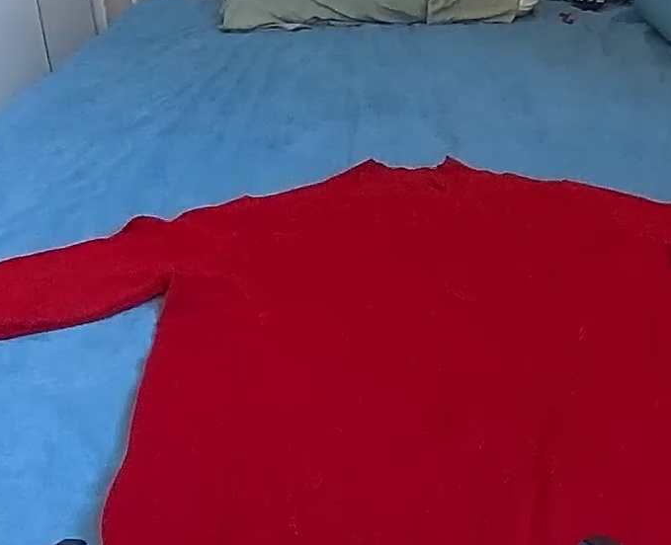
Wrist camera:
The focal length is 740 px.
**Question:** Does point <111, 421> sit beyond the 32 inches mark from the camera? Return a boolean.
**Answer:** False

**Question:** What's the distance to point <232, 224> from the camera position, in inches?
**Answer:** 25.8

**Question:** Point <54, 169> nearer to the lens than point <461, 387>? Return a boolean.
**Answer:** False

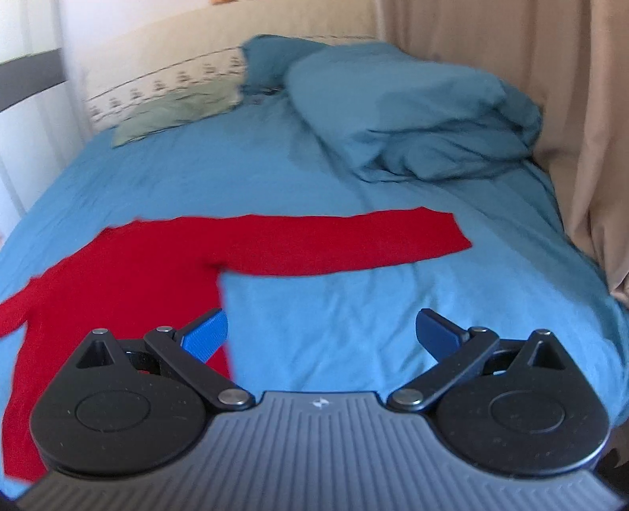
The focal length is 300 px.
**Question:** Does point <359, 256> sit beyond the 30 inches mark from the camera? Return a boolean.
**Answer:** False

**Question:** What's the distance to point <489, 128> from the camera position, in inches?
**Answer:** 21.1

**Question:** Point <105, 58> nearer to the lens than point <120, 233>? Return a boolean.
**Answer:** False

